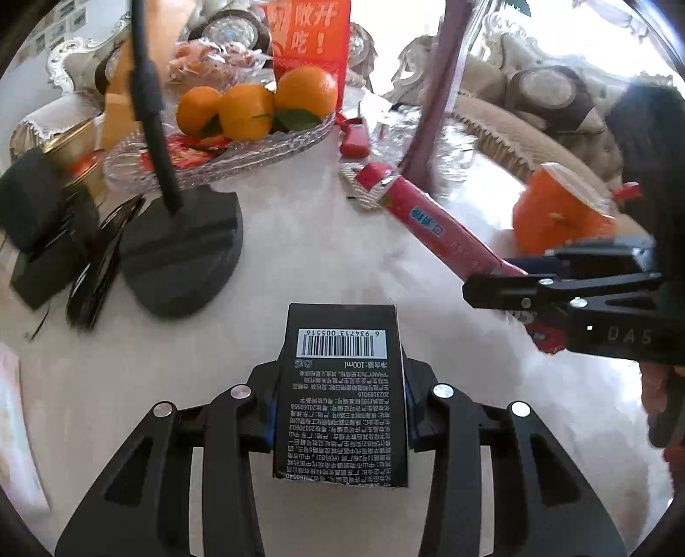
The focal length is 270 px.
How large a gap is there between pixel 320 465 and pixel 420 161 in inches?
9.01

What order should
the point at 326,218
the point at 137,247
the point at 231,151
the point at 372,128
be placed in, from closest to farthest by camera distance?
1. the point at 137,247
2. the point at 326,218
3. the point at 231,151
4. the point at 372,128

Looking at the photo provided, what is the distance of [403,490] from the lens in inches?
3.83

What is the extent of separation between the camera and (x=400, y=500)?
9.3 centimetres

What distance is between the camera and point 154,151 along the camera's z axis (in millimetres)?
126

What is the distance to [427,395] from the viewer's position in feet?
0.244

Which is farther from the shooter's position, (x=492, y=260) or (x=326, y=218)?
(x=326, y=218)

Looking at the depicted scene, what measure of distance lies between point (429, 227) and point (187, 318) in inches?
6.03

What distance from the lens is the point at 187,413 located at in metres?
0.065

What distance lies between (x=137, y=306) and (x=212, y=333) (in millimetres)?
68

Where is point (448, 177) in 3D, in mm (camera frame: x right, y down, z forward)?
(113, -108, 252)

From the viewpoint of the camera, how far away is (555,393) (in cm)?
12.8

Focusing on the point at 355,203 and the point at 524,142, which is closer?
the point at 355,203

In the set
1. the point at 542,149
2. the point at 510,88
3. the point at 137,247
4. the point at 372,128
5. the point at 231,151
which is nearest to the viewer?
the point at 137,247

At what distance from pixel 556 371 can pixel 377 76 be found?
1.358 m

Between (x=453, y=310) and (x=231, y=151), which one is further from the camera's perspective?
(x=231, y=151)

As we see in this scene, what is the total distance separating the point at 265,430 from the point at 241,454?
0.040 feet

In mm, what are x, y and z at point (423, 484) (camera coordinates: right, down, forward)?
(41, 103, 99)

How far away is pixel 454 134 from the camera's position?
0.924 feet

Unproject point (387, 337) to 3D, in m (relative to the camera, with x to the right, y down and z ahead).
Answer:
(0.016, 0.021, 0.091)

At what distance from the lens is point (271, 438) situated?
2.47 inches

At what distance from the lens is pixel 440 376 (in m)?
0.137

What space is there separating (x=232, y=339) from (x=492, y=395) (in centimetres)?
15.7
